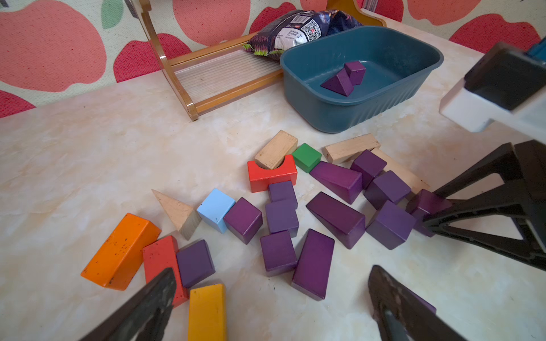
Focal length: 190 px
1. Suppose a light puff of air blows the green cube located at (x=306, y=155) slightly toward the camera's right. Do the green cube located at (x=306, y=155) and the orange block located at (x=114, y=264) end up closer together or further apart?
further apart
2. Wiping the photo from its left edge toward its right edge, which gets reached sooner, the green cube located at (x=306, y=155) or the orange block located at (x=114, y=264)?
the orange block
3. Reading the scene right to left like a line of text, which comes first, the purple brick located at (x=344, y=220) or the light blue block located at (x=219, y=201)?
the purple brick
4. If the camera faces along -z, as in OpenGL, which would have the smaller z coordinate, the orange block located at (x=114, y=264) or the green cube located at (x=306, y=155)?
the green cube
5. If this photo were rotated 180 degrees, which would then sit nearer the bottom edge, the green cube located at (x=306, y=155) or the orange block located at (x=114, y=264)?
the green cube
